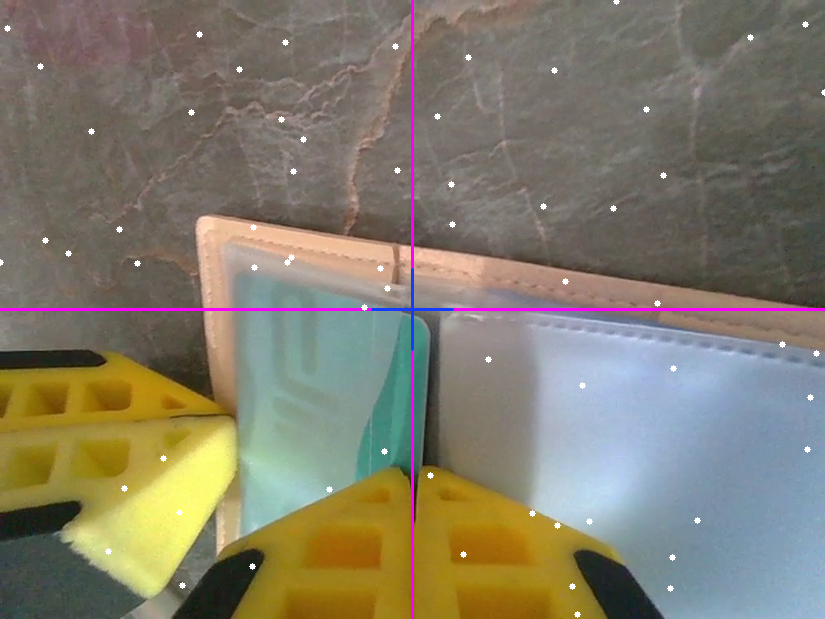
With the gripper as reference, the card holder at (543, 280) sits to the right.
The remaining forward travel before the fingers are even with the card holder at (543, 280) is 0.6 cm.
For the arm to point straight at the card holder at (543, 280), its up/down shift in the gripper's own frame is 4.1 cm up.
